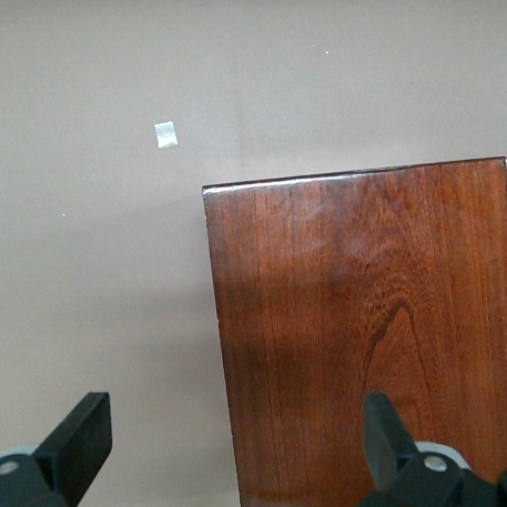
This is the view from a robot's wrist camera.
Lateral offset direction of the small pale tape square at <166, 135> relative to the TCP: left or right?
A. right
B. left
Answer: B. left
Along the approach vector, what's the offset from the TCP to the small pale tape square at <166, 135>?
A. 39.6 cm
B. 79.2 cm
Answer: A. 39.6 cm
